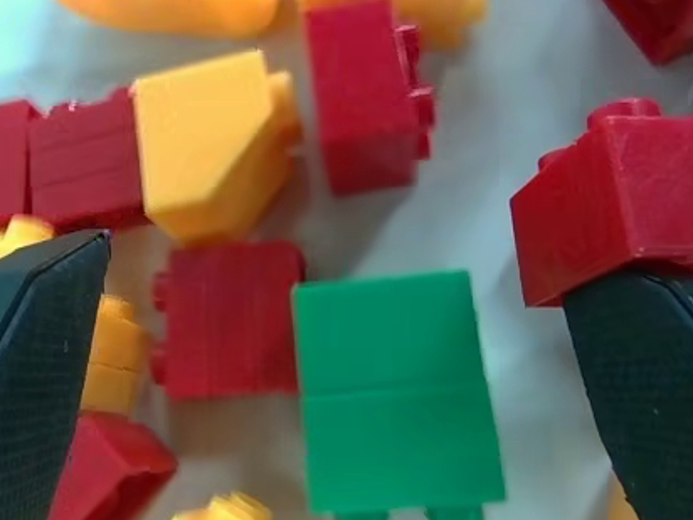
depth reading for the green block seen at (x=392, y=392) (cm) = 10.7
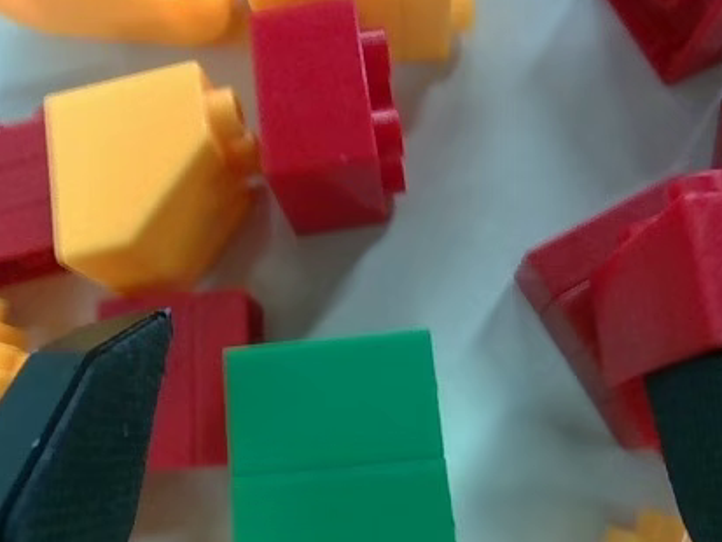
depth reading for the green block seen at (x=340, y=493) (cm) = 9.5
